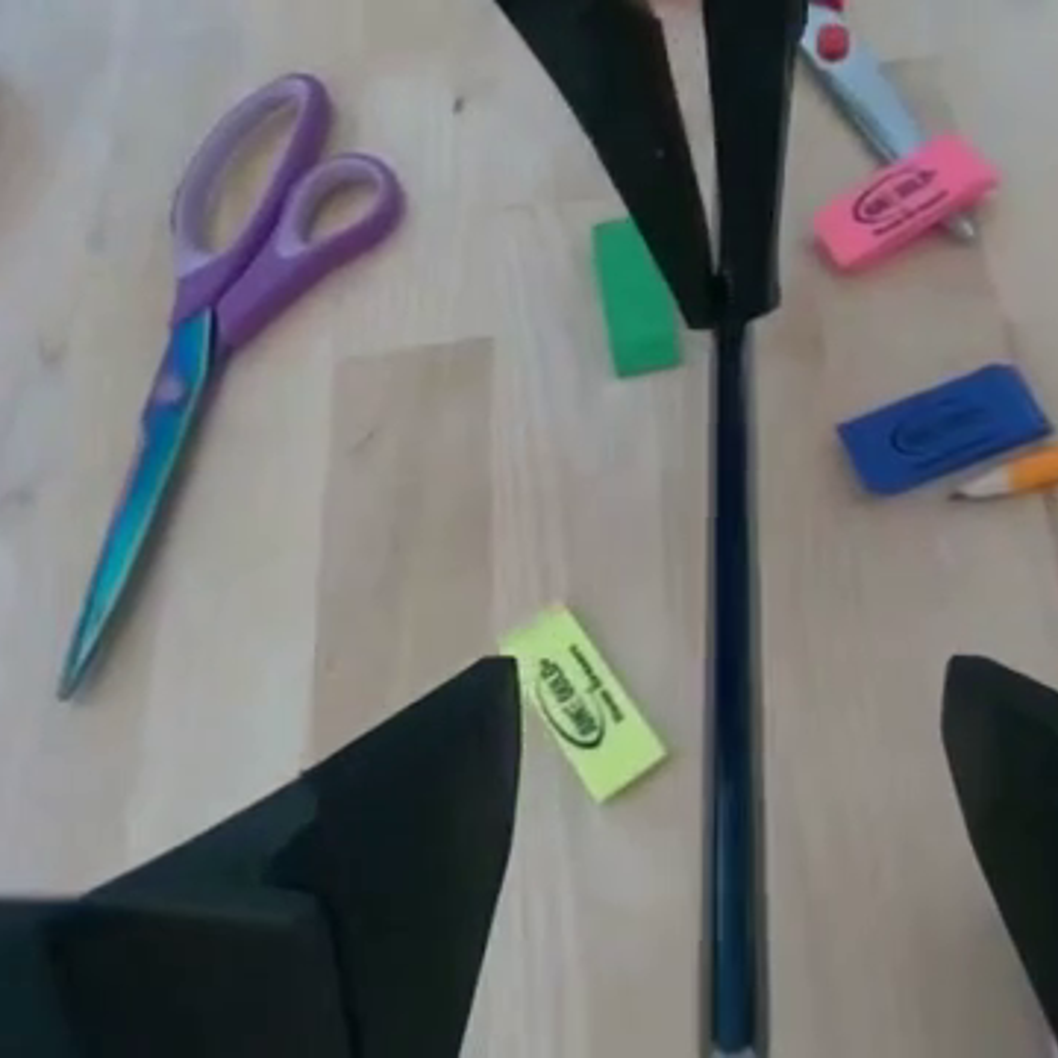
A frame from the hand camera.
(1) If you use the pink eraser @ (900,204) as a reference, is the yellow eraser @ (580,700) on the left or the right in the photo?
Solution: left
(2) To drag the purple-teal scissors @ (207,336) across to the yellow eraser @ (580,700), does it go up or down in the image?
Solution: down
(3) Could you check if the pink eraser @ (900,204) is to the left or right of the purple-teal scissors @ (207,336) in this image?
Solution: right
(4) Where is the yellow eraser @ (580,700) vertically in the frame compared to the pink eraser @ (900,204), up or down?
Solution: down
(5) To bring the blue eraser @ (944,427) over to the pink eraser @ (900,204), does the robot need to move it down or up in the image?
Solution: up
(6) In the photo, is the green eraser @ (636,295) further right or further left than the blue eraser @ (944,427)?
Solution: left
